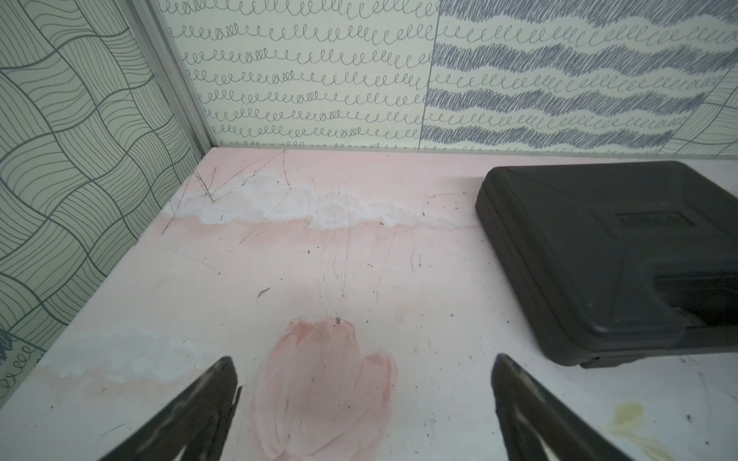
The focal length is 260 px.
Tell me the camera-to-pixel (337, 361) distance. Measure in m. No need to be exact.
Roughly 0.22 metres from the viewpoint.
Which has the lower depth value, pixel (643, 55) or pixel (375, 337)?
Pixel (375, 337), by the look of it.
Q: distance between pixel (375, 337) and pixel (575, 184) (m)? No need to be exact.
That's roughly 0.25 metres.
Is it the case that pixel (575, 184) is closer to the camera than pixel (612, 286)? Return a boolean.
false
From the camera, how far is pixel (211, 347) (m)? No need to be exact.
Pixel (211, 347) sits about 0.23 metres away.
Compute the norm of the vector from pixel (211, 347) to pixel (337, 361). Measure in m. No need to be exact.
I get 0.11 metres.
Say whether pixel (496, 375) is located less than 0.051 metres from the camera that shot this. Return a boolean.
false
